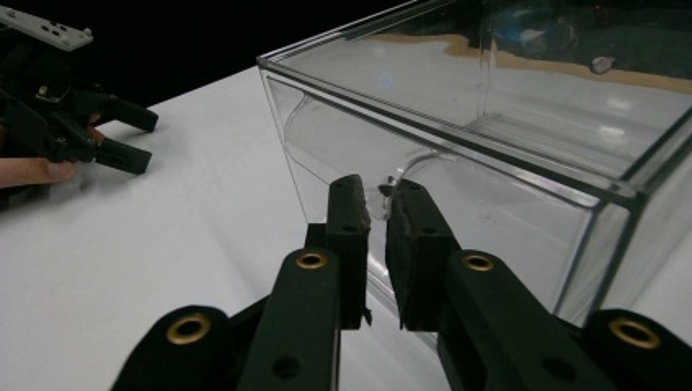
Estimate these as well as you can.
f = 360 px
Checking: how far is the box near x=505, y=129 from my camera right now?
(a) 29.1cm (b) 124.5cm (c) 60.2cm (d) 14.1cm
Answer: a
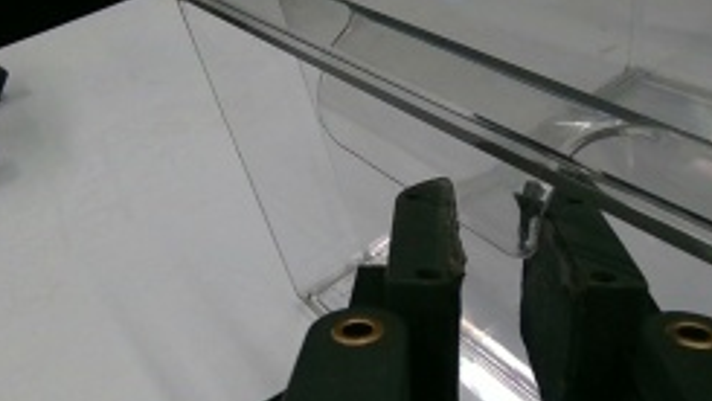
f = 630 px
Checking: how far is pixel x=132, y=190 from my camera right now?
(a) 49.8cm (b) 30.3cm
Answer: b
